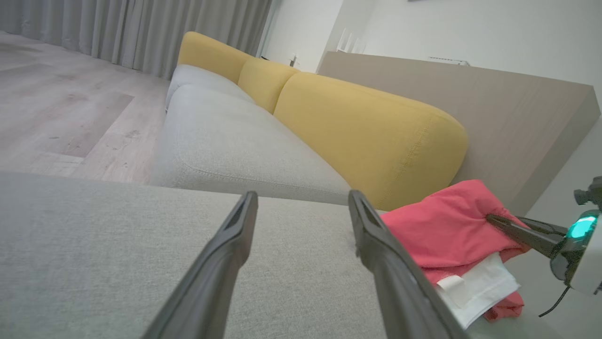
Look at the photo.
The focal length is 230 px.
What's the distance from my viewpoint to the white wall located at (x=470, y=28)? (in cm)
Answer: 112.3
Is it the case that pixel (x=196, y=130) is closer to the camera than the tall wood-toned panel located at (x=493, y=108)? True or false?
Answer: True
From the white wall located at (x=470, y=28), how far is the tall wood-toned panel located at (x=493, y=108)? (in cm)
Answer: 65.7
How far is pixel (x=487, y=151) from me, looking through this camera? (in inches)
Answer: 30.5
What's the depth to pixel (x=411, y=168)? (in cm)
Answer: 70.1
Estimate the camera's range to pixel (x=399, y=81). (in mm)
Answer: 1127
